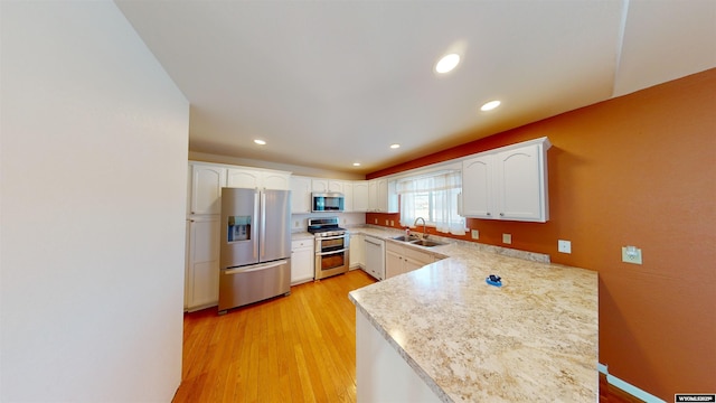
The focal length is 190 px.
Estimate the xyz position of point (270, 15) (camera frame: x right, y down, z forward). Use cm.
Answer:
(-41, -87, 87)

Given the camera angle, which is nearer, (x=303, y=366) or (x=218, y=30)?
(x=218, y=30)

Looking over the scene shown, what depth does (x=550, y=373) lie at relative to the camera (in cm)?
61

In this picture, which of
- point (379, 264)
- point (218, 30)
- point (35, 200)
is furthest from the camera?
point (379, 264)

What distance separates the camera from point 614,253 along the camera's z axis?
1.50m

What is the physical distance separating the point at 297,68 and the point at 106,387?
1.87 m

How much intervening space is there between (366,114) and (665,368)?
2.92 meters

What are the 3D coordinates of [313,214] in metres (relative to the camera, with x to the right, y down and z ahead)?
(-0.93, 0.27, 3.91)

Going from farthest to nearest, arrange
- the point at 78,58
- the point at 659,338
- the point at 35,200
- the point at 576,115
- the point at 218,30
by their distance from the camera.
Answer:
the point at 576,115, the point at 659,338, the point at 218,30, the point at 78,58, the point at 35,200

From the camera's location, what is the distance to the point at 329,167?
13.1 feet

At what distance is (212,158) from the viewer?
9.96 ft

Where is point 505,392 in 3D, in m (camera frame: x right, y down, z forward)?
(0.44, 0.57, 0.56)

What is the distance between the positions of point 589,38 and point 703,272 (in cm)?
166

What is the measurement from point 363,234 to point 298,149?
1988 millimetres

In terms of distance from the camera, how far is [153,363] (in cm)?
116

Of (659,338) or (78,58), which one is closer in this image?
(78,58)

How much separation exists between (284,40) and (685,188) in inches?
107

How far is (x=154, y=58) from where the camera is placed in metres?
1.12

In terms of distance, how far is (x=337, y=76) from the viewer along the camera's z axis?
1277 millimetres

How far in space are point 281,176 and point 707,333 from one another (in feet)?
13.5

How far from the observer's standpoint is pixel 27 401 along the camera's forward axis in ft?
1.78

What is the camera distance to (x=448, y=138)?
2389 millimetres

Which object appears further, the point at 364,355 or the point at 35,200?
the point at 364,355
